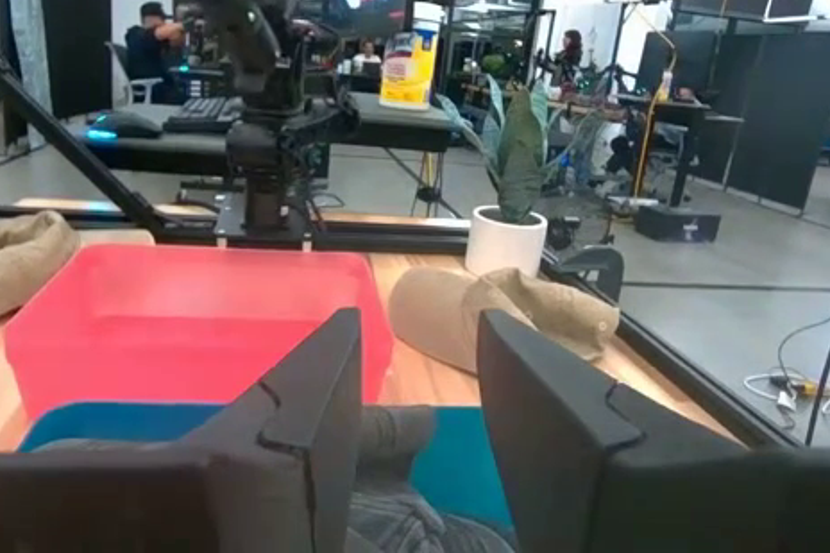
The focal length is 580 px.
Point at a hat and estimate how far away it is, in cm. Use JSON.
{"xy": [440, 299], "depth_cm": 56.1}
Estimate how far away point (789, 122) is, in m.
4.52
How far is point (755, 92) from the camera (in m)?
4.66
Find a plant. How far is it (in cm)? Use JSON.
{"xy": [508, 144], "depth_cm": 66.7}
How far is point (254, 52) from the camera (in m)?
0.62
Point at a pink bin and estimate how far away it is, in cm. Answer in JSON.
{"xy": [158, 323], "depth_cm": 53.1}
